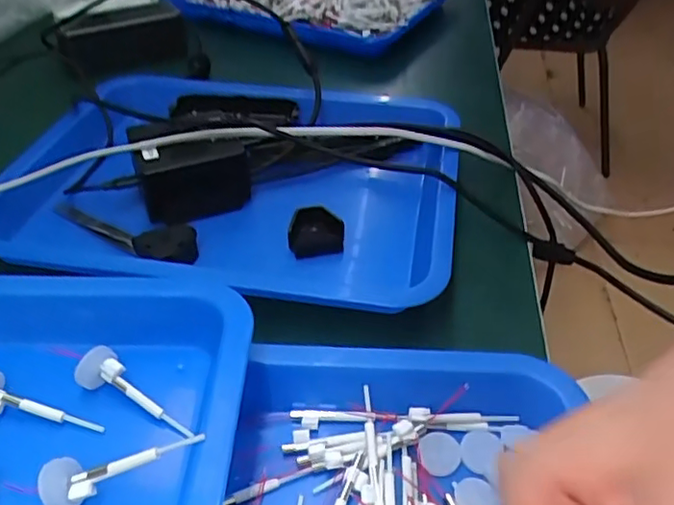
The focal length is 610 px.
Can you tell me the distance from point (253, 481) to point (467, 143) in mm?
307

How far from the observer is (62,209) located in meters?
0.46

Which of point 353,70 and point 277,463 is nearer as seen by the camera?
point 277,463

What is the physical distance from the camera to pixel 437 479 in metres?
0.30

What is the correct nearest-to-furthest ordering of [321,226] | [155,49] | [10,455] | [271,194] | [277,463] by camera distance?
[10,455], [277,463], [321,226], [271,194], [155,49]

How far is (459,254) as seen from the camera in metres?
0.46

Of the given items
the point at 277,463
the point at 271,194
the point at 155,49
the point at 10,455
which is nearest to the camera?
the point at 10,455

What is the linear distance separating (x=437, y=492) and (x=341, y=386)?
0.229ft

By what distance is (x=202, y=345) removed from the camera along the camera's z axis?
0.31 m

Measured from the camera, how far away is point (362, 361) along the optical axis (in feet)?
1.04

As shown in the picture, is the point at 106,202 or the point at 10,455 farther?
the point at 106,202

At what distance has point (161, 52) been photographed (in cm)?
67.8

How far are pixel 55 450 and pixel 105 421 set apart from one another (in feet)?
0.08

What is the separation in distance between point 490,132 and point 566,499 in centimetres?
47.4

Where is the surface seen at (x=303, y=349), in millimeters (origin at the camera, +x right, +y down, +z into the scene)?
(-18, 52, 322)

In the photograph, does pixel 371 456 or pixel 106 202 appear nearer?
pixel 371 456

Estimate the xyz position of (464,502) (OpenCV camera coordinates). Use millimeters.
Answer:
(59, 115, 280)

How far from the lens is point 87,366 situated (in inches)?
11.42

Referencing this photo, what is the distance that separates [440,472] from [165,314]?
0.16m

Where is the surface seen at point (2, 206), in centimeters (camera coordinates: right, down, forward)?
(-22.8, -3.1, 41.4)

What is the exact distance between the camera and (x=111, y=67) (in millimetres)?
668

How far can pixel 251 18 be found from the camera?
0.69m

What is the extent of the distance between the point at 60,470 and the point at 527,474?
0.603 feet
